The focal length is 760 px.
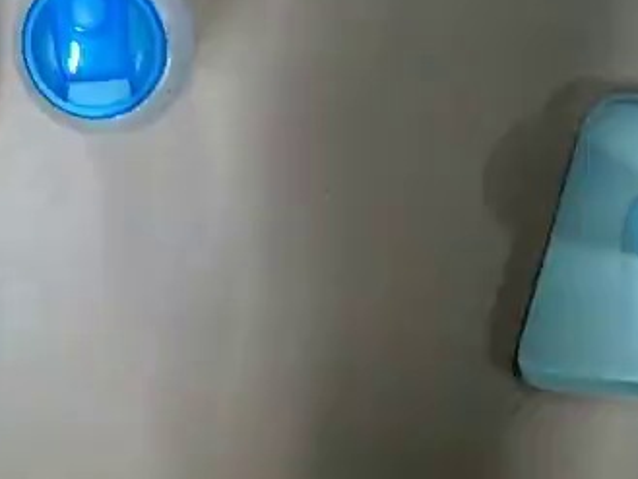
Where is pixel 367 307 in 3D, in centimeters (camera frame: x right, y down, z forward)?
(3.9, 5.7, 63.8)

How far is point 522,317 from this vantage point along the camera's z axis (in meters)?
0.667

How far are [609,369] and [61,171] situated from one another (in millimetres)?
495

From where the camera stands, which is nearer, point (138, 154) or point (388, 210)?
point (138, 154)

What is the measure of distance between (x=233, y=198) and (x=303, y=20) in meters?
0.143

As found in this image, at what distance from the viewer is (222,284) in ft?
1.998

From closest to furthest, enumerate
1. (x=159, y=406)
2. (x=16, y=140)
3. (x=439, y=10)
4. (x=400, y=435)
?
(x=16, y=140), (x=439, y=10), (x=159, y=406), (x=400, y=435)

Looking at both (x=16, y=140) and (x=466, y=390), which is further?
(x=466, y=390)

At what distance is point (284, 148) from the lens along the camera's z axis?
59.0 centimetres

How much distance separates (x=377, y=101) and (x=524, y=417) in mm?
316

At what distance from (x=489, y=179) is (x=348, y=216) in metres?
0.117

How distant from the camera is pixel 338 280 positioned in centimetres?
62.7

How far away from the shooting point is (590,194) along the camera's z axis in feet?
2.101

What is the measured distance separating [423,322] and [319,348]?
0.299 feet

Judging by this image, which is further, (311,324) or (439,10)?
(311,324)

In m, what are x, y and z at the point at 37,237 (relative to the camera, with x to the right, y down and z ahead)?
(-0.221, -0.002, 0.570)

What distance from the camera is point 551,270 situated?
2.140 ft

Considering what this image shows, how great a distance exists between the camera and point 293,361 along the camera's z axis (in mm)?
638

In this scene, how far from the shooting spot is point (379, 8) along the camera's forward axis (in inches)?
22.72

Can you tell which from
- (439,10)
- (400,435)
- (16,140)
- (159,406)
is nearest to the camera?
(16,140)

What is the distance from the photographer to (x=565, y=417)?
0.702 meters

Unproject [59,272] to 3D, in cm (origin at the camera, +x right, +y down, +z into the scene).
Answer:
(-20.7, 2.6, 58.1)

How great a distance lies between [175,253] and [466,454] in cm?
32.4
